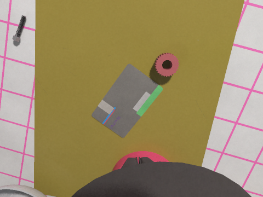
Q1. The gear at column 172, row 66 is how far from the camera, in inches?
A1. 9.2 in

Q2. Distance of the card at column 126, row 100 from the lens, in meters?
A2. 0.259 m

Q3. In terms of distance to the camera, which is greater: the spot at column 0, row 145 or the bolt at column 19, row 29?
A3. The spot at column 0, row 145

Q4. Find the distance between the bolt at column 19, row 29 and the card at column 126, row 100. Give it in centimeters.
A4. 15.9 cm

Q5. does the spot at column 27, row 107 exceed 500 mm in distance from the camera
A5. No

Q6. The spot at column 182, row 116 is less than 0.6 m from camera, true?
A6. Yes

